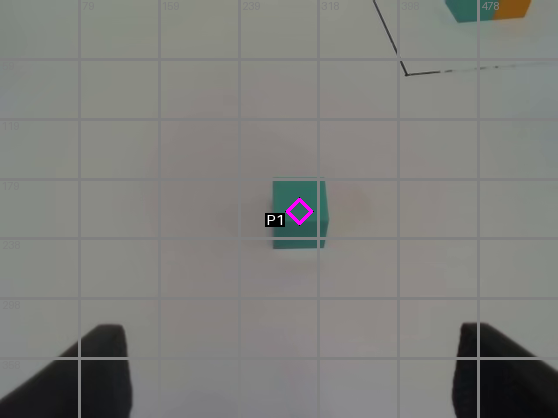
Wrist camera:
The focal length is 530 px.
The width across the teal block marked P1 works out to 4 centimeters.
